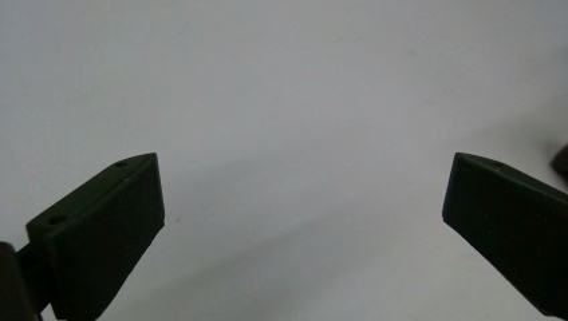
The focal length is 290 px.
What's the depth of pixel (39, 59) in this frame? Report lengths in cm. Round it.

20 cm.

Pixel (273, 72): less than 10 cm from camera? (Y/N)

N.

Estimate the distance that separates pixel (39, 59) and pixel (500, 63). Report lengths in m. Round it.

0.43 m.

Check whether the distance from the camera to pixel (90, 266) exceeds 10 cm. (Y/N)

N.

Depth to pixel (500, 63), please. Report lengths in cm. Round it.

32 cm.

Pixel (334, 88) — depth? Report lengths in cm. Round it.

25 cm.

